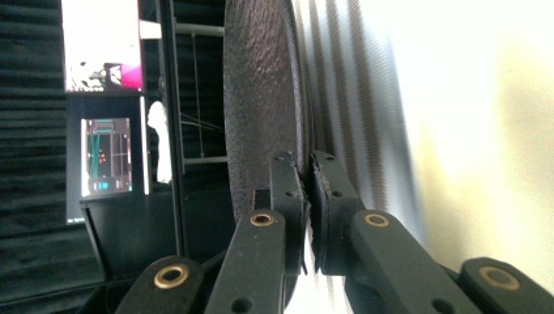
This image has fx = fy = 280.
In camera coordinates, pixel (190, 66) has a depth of 1.73 m.
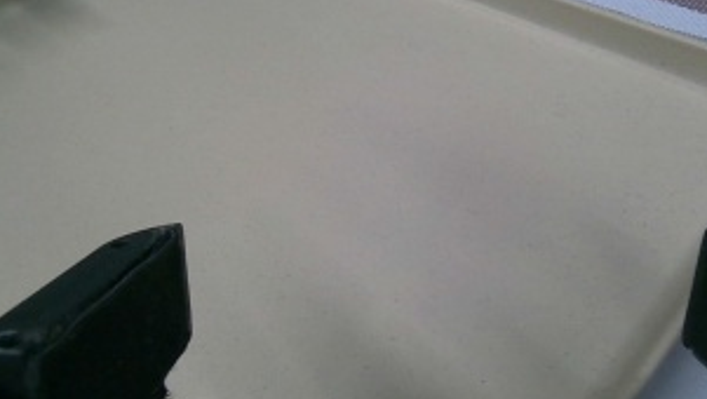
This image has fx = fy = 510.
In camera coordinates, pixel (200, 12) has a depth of 0.26 m.
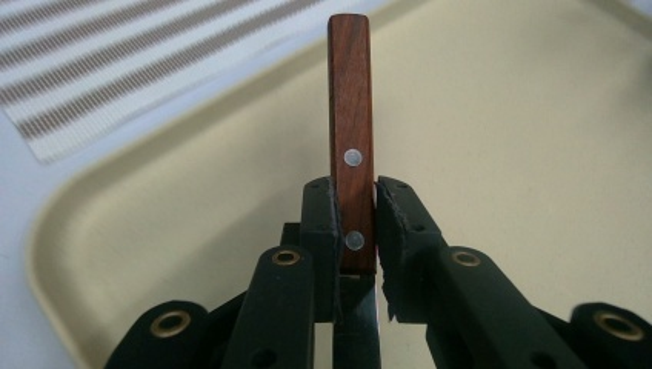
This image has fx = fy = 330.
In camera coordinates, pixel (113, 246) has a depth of 0.13 m.
